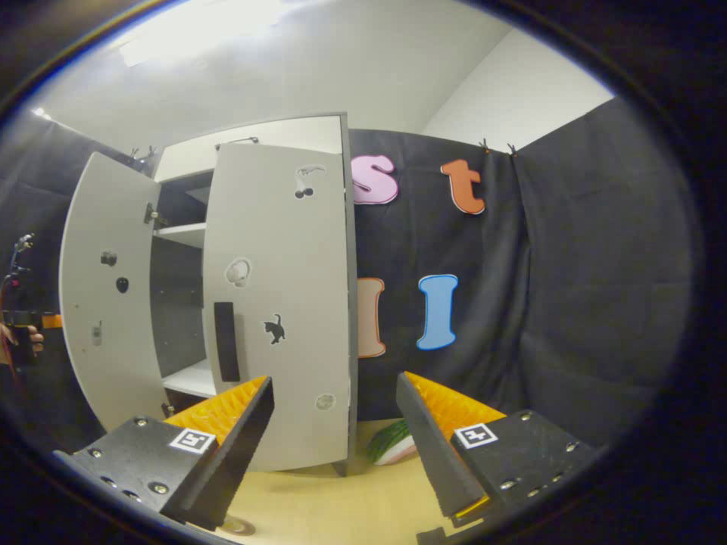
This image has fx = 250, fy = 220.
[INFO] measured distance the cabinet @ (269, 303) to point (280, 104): 2073 millimeters
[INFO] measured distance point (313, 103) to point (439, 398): 2313 millimeters
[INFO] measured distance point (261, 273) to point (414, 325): 603 millimeters
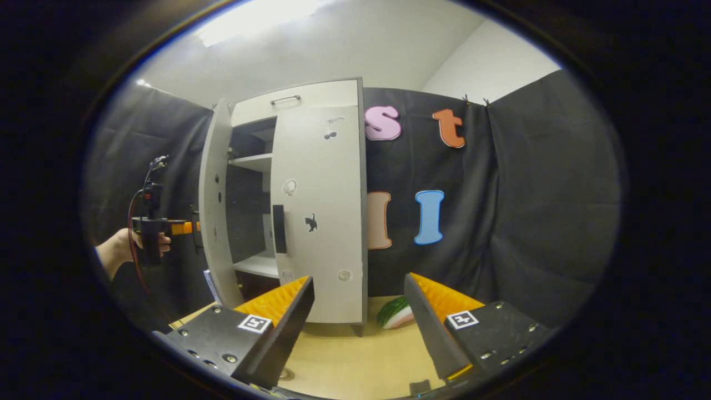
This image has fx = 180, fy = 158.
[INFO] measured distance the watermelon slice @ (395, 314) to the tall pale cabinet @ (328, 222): 543 millimeters
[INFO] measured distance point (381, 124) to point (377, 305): 1083 millimeters
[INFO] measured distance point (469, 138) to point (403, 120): 422 millimeters
